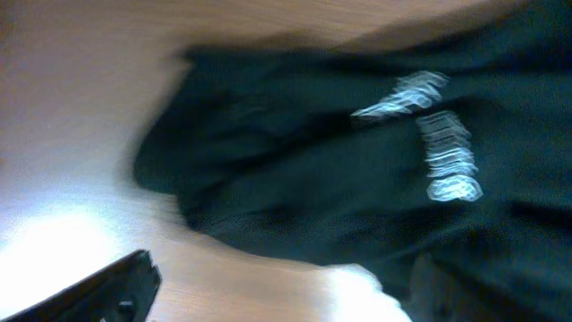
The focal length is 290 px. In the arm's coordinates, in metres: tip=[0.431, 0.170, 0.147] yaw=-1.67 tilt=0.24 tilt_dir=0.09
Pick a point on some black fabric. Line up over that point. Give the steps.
Black fabric: pixel (297, 183)
Where the gripper would land: (292, 175)
Offset right in the picture ≈ 0.004 m
Offset up in the picture ≈ -0.007 m
Picture right, in the arm's axes = (cos(yaw), sin(yaw)) = (cos(-1.67), sin(-1.67)) = (-0.099, -0.995)
Picture up, in the arm's axes = (-sin(yaw), cos(yaw)) = (0.995, -0.099)
Move = offset right · picture right + offset up · picture up = 0.004 · (-0.099, -0.995) + (-0.007) · (0.995, -0.099) = (-0.007, -0.003) m
New position = tip + move = (0.431, 0.170) + (-0.007, -0.003) = (0.424, 0.167) m
Distance to move = √((-0.007)² + (-0.003)²) = 0.008 m
Lined up before moving (within 0.02 m)? 0.008 < 0.02, so yes
